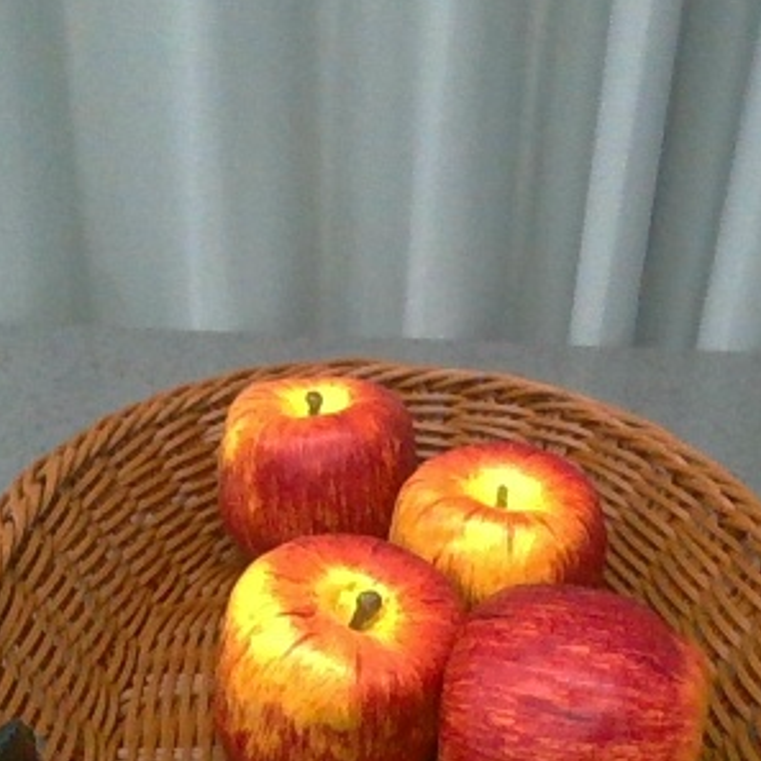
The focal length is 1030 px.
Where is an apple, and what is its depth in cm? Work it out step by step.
Location: (575, 695)
Opposite edges: (441, 711), (699, 751)
Span in pixels = sqrt((699 - 441)**2 + (751 - 711)**2) = 261 px
Real span ~ 5.9 cm
Distance = focal length * real span / span in pixels = 1030 * 5.9 / 261 = 23.3 cm
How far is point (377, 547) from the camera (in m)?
0.283
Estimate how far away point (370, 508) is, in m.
0.330
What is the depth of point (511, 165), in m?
0.608
